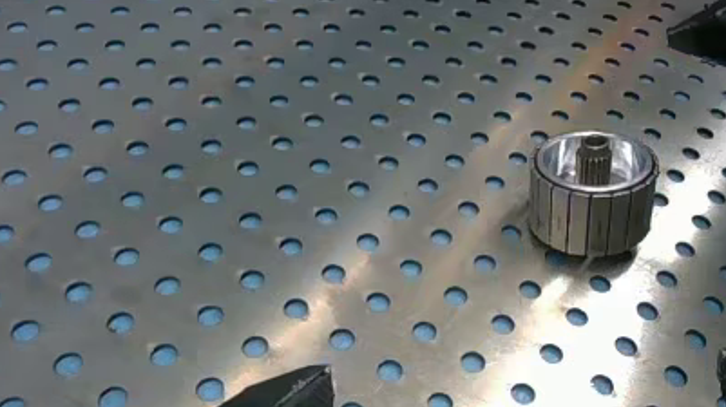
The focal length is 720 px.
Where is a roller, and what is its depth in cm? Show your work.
Location: (592, 190)
Edge pixels: (529, 195), (654, 195)
Span in the image = 654 - 529 = 125 px
Real span ≈ 4.3 cm
Distance from the camera = focal length · real span / span in the image = 720 · 4.3 / 125 = 24.8 cm
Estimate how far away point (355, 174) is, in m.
0.264
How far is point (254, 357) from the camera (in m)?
0.213
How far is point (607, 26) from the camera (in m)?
0.355
